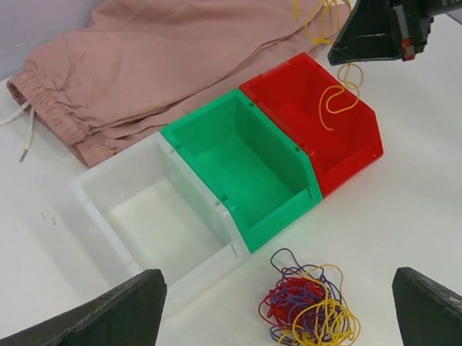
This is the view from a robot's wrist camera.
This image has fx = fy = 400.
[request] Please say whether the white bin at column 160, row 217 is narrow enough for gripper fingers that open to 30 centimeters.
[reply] Yes.
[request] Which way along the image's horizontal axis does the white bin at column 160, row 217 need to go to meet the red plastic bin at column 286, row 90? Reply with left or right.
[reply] Right.
